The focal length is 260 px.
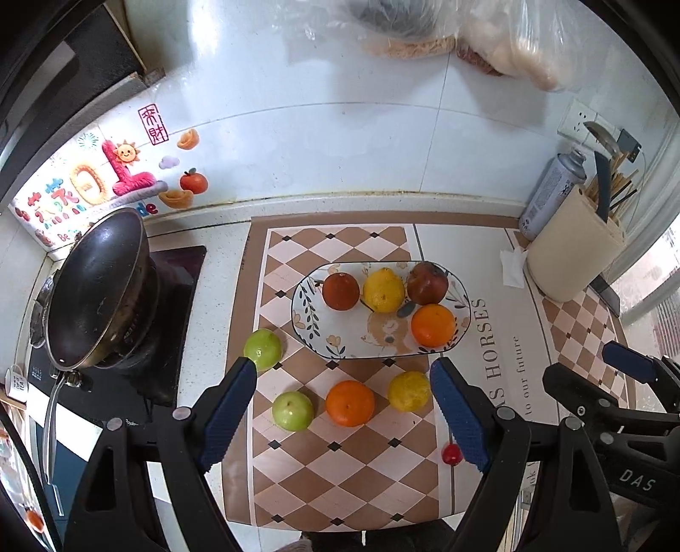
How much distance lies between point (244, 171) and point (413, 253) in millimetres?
347

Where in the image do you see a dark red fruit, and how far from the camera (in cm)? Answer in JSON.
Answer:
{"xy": [341, 291], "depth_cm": 36.5}

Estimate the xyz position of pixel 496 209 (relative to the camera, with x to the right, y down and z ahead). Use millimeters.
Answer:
(352, -181, 502)

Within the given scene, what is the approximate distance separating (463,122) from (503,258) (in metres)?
0.267

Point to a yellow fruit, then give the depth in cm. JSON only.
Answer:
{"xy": [409, 391], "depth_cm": 29.9}

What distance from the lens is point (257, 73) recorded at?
0.850 feet

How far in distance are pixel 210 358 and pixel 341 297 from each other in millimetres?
234

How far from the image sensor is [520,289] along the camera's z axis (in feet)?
1.392

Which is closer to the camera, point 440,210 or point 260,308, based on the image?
point 260,308

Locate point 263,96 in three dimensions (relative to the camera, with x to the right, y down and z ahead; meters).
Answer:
(-0.116, -0.283, 0.295)

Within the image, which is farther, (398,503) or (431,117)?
(431,117)

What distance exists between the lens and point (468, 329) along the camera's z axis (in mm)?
390

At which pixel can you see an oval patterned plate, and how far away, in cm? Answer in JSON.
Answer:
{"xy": [353, 346], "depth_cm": 37.0}

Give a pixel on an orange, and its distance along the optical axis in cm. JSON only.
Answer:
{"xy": [432, 325], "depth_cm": 33.7}

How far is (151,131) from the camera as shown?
0.298 m

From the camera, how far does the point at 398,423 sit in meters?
0.325

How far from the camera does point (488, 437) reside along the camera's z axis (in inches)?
2.50

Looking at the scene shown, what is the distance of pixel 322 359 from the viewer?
0.374 m

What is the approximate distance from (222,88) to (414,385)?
495 millimetres

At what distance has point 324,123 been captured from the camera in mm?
351

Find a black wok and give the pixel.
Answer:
[96, 293]

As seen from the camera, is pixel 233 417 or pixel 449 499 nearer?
pixel 233 417

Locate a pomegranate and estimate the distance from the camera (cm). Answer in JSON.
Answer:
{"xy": [427, 283], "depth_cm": 35.9}
